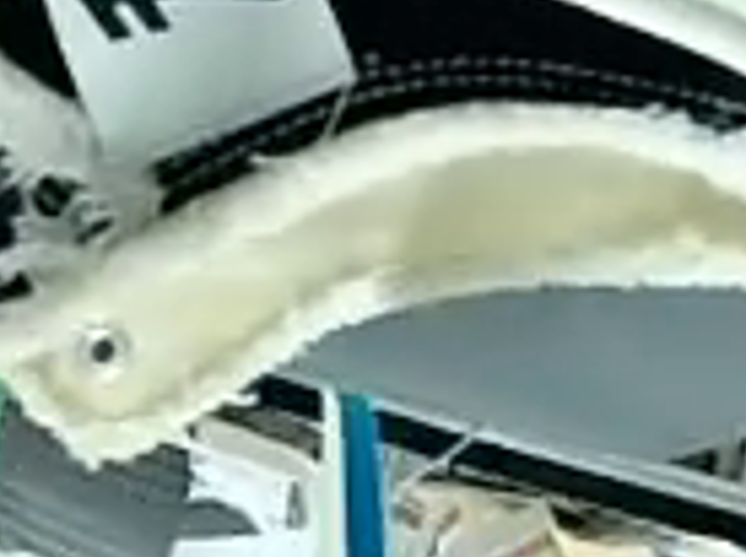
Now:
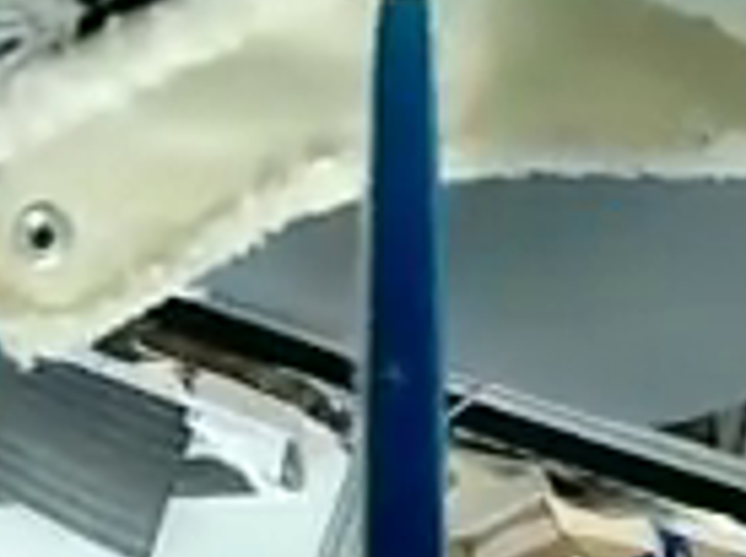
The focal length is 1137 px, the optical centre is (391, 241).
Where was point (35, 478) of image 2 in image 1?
[39, 525]
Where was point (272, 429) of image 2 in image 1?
[276, 473]
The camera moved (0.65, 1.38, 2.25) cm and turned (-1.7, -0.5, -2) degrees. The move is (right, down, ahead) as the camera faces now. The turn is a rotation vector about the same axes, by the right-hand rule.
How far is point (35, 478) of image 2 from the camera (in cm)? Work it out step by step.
Match in image 1: (39, 525)
Lens distortion: too large to triangulate
Estimated depth ≈ 322.2 cm
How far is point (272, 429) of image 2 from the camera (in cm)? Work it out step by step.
Match in image 1: (276, 473)
Lens distortion: small
With the camera's turn undone = (276, 473) rotated by (1.7, 0.5, 2) degrees = (279, 434)
Disparity in x = 279 - 272 = 7 px, too small to triangulate
Estimated depth ≈ 165.5 cm
